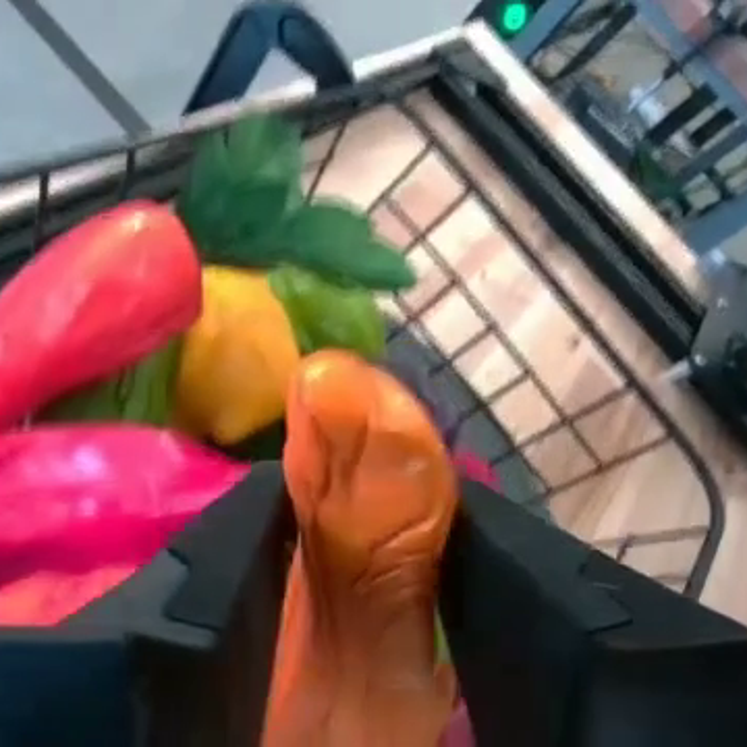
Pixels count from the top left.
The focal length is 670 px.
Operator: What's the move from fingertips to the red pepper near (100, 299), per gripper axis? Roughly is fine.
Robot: Left: 64mm, up: 15mm, forward: 75mm
